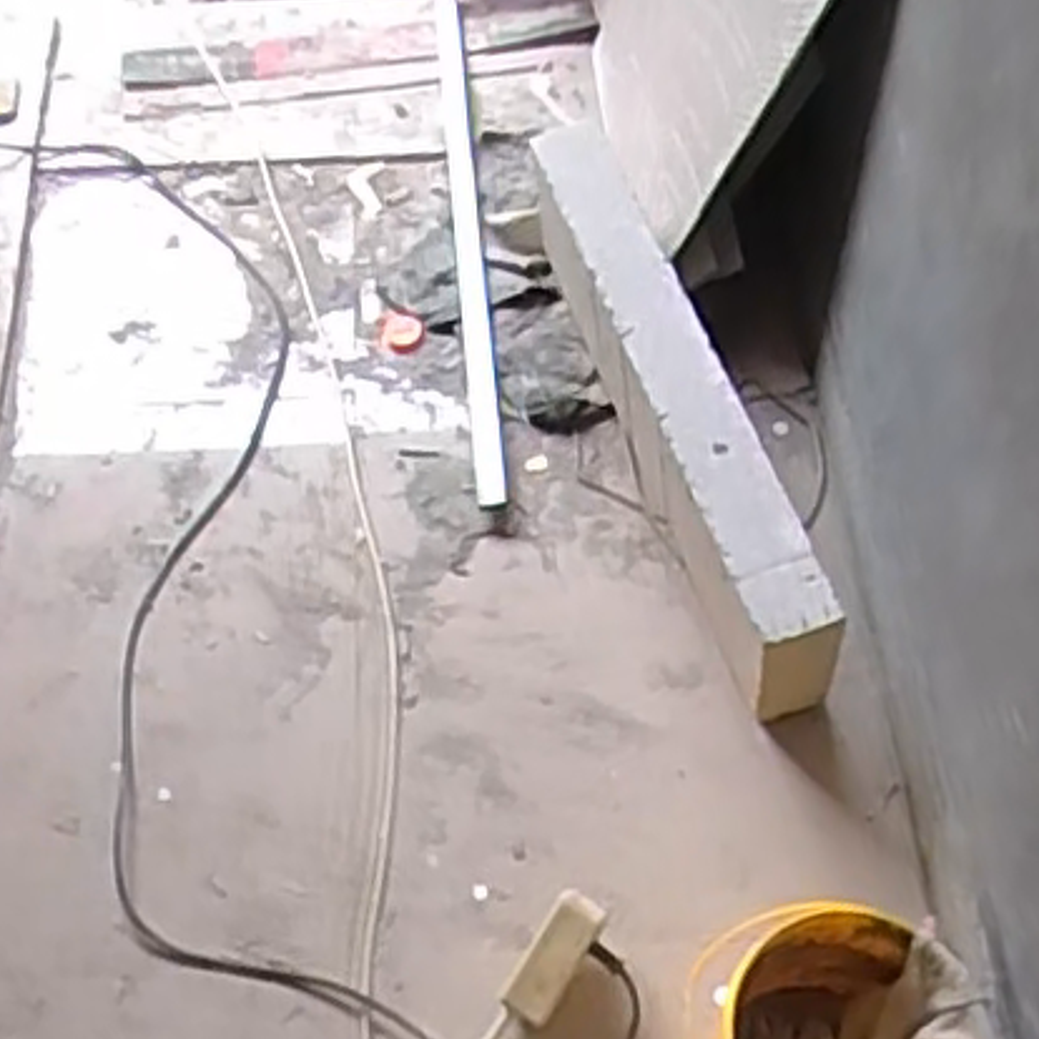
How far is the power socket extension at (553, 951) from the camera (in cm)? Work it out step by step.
Edges: (589, 897), (516, 1021)
True span ≈ 11.7 cm
Span in the image = sqrt((589 - 516)^2 + (1021 - 897)^2) = 144 px
Focal length ≈ 1450 px
Depth = focal length * true span / span in the image = 1450 * 11.7 / 144 = 117.8 cm
